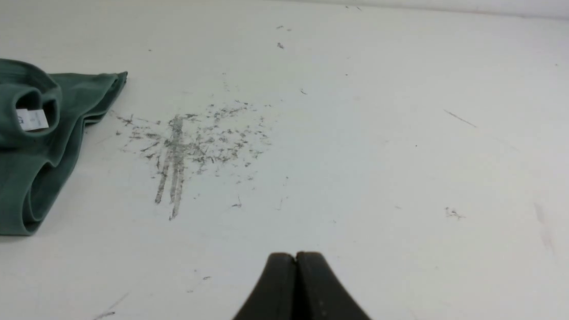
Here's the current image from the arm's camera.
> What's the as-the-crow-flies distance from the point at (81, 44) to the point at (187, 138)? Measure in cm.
Around 25.9 cm.
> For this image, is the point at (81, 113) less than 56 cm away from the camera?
Yes.
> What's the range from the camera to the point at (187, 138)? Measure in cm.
Close to 41.6 cm.
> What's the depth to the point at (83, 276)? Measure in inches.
Maybe 11.2 in.
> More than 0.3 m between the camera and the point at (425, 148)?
Yes.
